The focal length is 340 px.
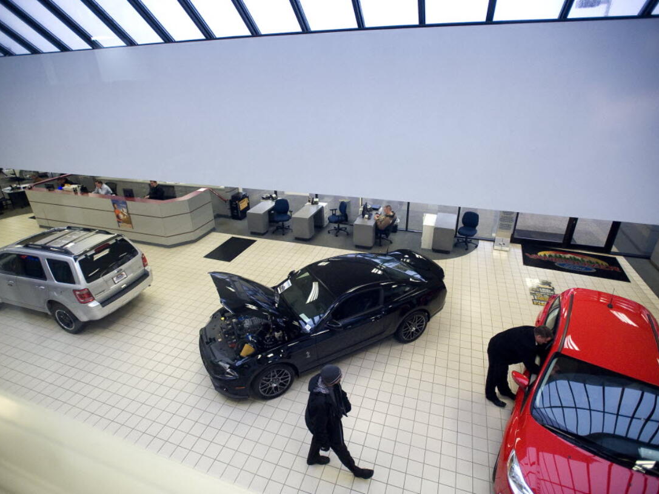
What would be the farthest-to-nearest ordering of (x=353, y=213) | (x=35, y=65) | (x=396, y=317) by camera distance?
(x=353, y=213), (x=396, y=317), (x=35, y=65)

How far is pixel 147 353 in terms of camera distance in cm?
498

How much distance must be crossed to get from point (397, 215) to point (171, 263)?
19.0 feet

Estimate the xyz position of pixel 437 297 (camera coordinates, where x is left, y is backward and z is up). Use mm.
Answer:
(-1596, -5106, -743)

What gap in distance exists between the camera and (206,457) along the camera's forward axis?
3577mm

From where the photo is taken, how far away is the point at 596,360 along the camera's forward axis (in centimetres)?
334

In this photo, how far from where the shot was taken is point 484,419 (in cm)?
395

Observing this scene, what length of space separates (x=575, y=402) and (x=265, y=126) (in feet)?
11.7

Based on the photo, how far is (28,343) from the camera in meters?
5.12

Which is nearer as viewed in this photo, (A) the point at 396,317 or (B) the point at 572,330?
(B) the point at 572,330

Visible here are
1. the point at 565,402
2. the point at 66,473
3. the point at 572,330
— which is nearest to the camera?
the point at 66,473

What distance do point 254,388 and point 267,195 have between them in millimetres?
6573

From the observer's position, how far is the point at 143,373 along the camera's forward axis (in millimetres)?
4638

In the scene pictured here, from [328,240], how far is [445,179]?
7.64 metres

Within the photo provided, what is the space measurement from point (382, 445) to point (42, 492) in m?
3.84

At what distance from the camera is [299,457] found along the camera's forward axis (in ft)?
11.7

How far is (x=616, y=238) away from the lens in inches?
303

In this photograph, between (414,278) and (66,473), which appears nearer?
(66,473)

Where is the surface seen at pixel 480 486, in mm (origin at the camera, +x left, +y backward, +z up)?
(-1431, -3272, -2269)

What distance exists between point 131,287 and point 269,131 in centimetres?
558

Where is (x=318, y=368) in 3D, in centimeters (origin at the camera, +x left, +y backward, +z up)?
(14, -453, -160)

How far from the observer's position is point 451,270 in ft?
23.5

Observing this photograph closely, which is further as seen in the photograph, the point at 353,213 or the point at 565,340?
the point at 353,213
